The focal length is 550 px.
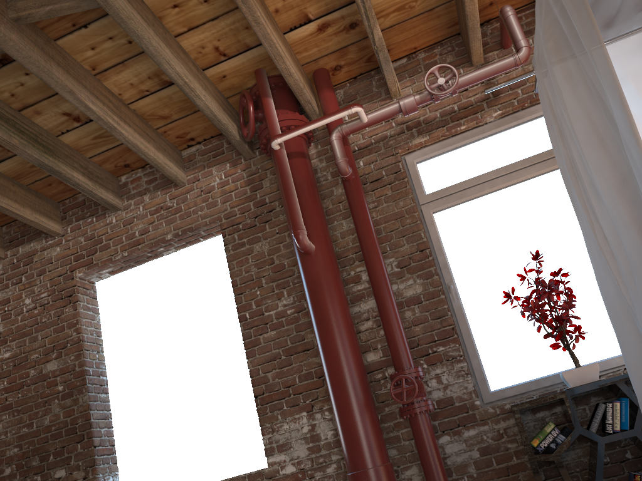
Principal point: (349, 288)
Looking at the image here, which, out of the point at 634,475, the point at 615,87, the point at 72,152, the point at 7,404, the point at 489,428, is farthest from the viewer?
the point at 7,404

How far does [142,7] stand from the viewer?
3.03 metres

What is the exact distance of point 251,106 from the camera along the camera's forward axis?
3.70 metres

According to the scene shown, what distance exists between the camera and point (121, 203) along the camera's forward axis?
14.4 feet

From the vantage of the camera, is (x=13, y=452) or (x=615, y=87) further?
(x=13, y=452)

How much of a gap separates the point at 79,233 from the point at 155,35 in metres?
2.01

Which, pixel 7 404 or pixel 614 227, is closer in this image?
pixel 614 227

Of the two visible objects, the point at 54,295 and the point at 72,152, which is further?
the point at 54,295

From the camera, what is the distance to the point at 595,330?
3300mm

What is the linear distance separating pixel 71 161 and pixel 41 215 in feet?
2.19

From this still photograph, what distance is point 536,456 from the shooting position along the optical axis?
288 cm

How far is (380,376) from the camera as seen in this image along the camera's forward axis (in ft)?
11.5

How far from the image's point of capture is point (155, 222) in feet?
14.0

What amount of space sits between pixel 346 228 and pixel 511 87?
145 cm

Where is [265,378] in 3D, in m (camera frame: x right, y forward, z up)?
(-0.56, 3.72, -0.61)

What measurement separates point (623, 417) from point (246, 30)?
3.10 meters

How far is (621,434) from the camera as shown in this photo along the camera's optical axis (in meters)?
2.79

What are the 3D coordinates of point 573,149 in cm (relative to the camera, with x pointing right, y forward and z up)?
(78, 192, 48)

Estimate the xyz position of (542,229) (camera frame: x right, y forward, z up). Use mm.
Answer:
(1234, 3521, 374)

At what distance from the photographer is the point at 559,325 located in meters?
3.02

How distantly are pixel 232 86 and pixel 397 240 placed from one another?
1576mm

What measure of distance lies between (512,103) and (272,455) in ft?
9.20

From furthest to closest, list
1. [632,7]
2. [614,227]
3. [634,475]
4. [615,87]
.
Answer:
1. [634,475]
2. [632,7]
3. [614,227]
4. [615,87]
